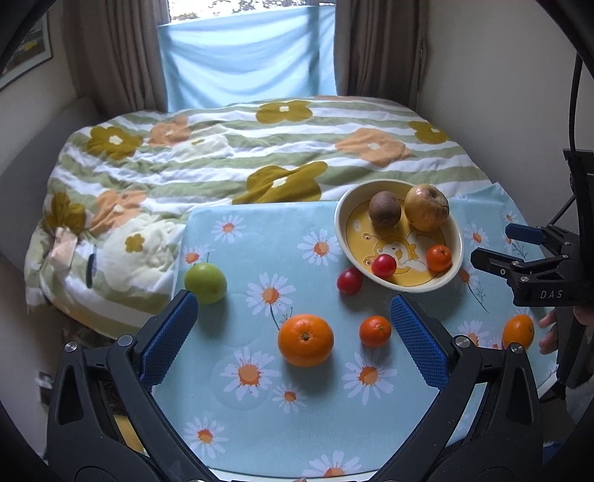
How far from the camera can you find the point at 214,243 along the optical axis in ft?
1.081

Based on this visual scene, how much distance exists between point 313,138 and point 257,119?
1.000 ft

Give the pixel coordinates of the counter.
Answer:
[260,426]

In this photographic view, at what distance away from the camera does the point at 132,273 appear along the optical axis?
493 mm

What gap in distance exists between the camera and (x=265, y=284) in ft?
0.941

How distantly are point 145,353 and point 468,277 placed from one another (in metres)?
0.384

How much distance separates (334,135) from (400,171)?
1.016ft

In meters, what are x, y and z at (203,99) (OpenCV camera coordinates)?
(-0.616, -0.854, 1.271)

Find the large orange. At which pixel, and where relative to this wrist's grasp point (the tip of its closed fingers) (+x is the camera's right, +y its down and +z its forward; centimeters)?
(306, 340), offset (1.1, 7.5, 6.9)

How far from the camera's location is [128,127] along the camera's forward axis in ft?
3.015

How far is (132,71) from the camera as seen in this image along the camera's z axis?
2.777ft

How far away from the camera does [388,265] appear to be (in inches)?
10.28

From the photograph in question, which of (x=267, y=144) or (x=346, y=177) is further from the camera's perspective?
(x=267, y=144)

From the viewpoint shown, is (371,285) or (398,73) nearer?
(371,285)

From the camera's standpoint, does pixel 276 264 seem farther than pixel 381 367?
Yes

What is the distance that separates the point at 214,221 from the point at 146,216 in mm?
441

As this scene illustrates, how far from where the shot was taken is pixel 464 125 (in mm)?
865

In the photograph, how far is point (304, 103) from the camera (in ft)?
3.346

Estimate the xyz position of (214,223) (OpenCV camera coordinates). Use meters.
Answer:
(-0.131, -0.005, 0.354)
